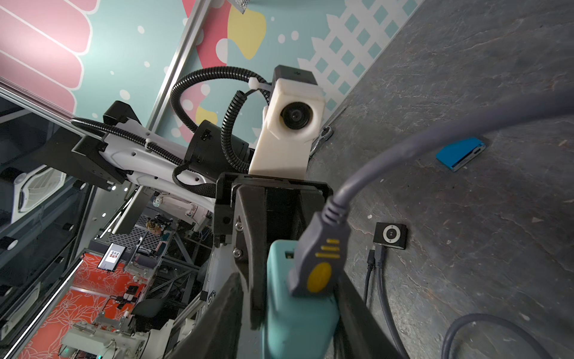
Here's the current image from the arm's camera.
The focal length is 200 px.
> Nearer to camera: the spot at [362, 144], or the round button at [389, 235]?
The nearer one is the round button at [389, 235].
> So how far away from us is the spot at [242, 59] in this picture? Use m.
0.571 m.
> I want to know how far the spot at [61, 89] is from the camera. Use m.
Its depth is about 0.584 m.
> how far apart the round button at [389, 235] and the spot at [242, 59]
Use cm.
Approximately 55.1 cm.
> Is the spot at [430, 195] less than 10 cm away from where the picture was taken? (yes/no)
No
